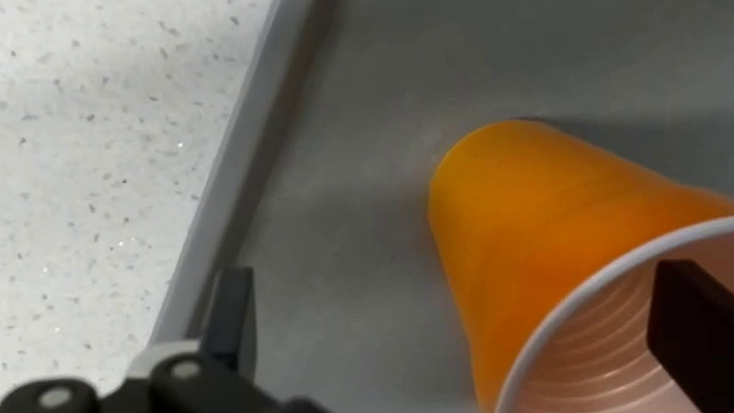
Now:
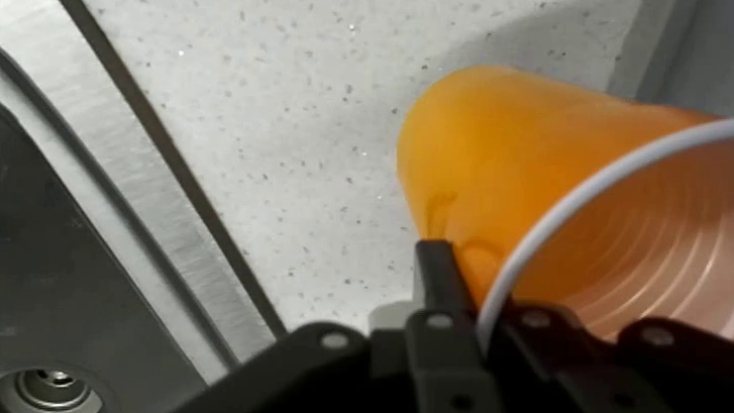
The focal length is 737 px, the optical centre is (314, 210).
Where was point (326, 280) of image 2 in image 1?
out of view
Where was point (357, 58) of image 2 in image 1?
out of view
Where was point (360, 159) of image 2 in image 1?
out of view
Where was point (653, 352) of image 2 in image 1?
on the gripper
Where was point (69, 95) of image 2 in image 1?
out of view
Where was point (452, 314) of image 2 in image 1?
on the gripper
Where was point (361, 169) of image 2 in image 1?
out of view
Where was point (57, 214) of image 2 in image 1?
out of view
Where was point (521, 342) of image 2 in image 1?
on the gripper
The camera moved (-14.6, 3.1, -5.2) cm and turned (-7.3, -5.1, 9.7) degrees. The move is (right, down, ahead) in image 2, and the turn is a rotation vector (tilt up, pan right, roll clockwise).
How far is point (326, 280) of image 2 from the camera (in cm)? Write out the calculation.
Match in image 1: out of view, so can't triangulate
Estimated depth ≈ 34.4 cm
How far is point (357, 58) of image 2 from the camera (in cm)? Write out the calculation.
Match in image 1: out of view, so can't triangulate
Estimated depth ≈ 29.0 cm
